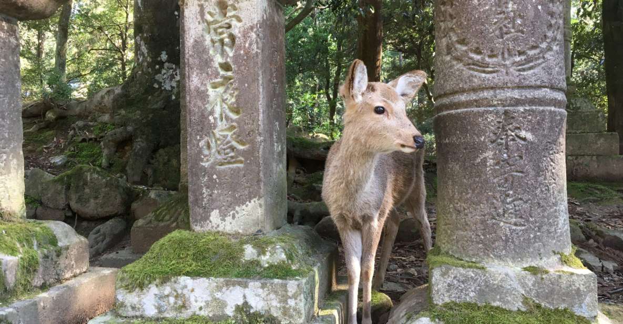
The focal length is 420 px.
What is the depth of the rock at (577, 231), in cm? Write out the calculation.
Edges: (570, 220), (579, 244)
Real span ≈ 31.8 cm
Apparent span = sqrt((579 - 570)^2 + (244 - 220)^2) = 26 px
Depth = focal length * real span / apparent span = 420 * 31.8 / 26 = 513.7 cm
